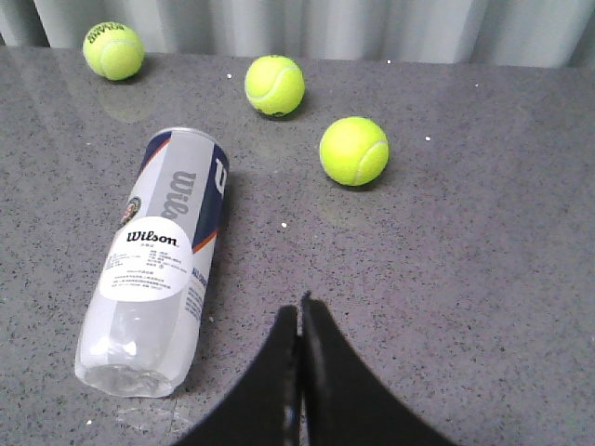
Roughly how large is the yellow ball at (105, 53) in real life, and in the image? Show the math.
True span ≈ 6.7 cm
Edges: (87, 63), (139, 37)
Span in pixels = √((139 - 87)² + (63 - 37)²) = 58 px
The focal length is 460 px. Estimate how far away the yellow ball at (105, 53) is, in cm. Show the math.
Depth = focal length × true span / span in pixels = 460 × 6.7 / 58 = 53.1 cm
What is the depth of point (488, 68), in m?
0.622
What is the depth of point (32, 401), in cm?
31.7
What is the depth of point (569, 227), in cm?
43.5
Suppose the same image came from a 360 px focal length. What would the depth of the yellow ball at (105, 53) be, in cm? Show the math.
Depth = focal length × true span / span in pixels = 360 × 6.7 / 58 = 41.6 cm
